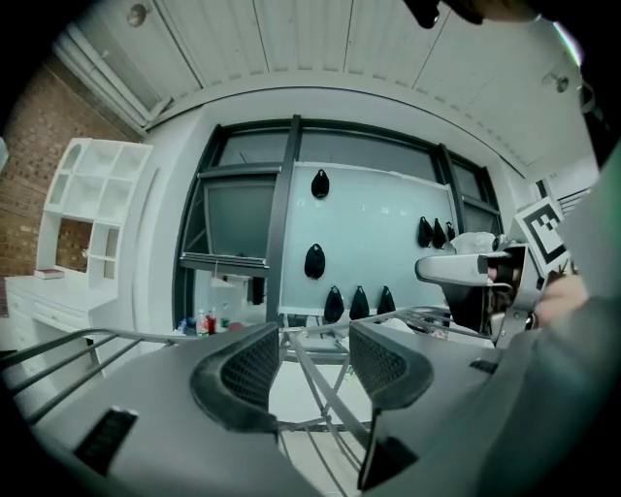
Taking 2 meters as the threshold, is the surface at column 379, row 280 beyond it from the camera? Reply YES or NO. NO
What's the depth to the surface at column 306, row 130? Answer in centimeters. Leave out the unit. 131.4
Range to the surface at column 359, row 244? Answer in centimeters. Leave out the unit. 110.3
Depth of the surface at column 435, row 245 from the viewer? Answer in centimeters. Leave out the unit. 108.8
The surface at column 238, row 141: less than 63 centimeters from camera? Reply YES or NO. NO
